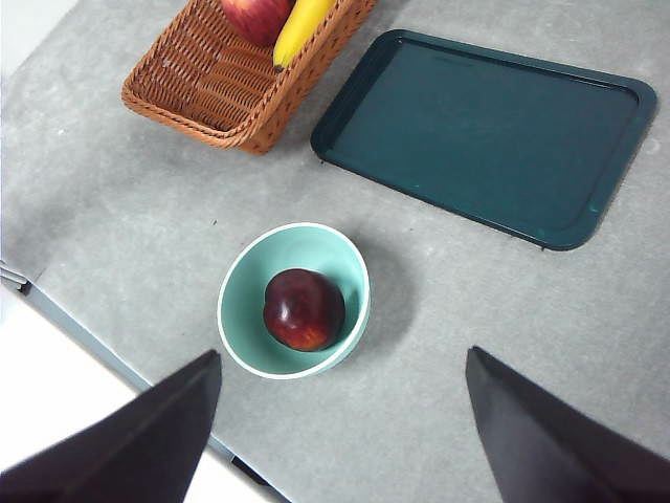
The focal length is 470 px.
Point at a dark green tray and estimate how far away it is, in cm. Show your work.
Location: (519, 144)
Edge pixels: (353, 71), (622, 175)
Apparent size = √((622 − 353)² + (175 − 71)²) = 288 px
Actual size ≈ 26.6 cm
Distance = focal length × actual size ÷ apparent size = 470 × 26.6 ÷ 288 = 43.4 cm
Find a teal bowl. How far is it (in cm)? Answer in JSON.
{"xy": [315, 246], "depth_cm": 37.7}
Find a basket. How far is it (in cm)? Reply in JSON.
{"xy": [203, 83], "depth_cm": 54.4}
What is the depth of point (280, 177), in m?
0.47
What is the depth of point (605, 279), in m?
0.34
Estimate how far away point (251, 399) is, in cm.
38.1
